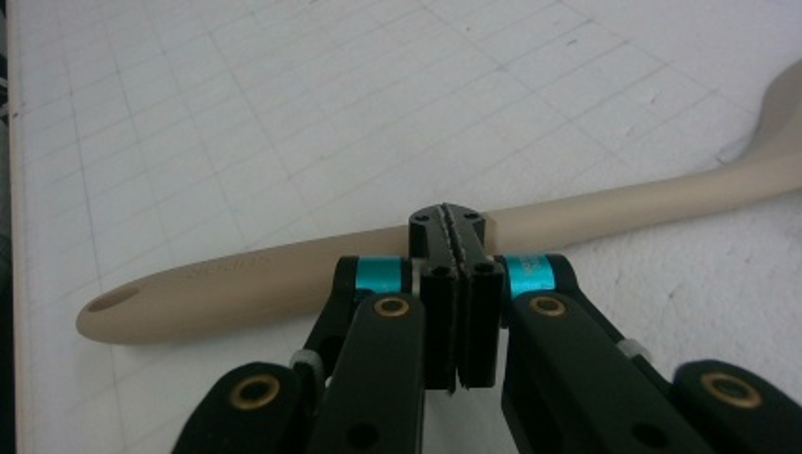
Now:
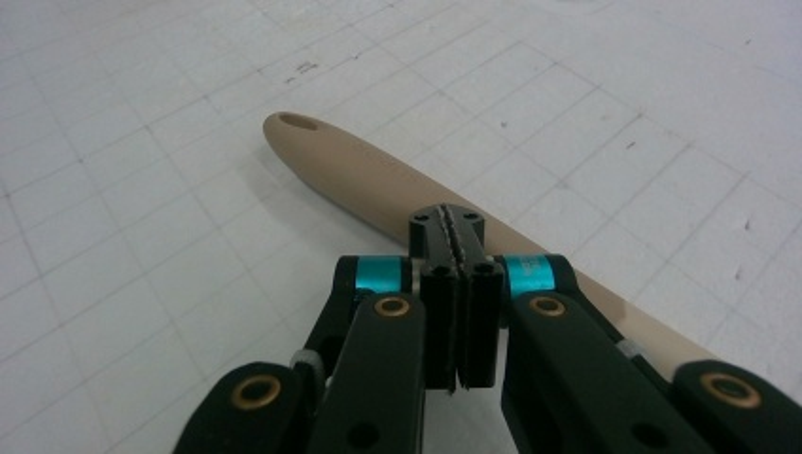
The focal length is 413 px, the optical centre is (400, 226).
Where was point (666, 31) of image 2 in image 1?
out of view
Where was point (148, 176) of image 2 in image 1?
[203, 61]
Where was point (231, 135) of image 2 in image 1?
[263, 36]
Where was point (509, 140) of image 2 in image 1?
[469, 39]
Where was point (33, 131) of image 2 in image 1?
[137, 35]
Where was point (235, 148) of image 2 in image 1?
[264, 44]
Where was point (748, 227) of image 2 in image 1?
[653, 101]
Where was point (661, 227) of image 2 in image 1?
[574, 98]
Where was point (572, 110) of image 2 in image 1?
[530, 18]
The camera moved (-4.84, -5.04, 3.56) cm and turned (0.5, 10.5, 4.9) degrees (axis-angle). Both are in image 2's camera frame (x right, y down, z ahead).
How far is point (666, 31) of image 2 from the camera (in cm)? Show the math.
Same point in image 1: out of view, so can't triangulate
Depth by eye ≈ 17.8 cm
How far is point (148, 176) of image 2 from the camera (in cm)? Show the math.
Same point in image 1: (203, 61)
Lens distortion: small
Without the rotation = (203, 61) rotated by (-0.5, -10.5, -4.9) degrees = (85, 69)
Shift in y = 69 - 176 = -107 px
Pixels from centre = 69 - 226 = -157 px
Depth = (focal length · move down - pixels from centre · move ahead) / shift = (413 · (-5.04) - (-157) · 3.56) / (-107) = (-2081.52 - (-558.92)) / (-107) = -1522.6 / (-107) = 14.2 cm
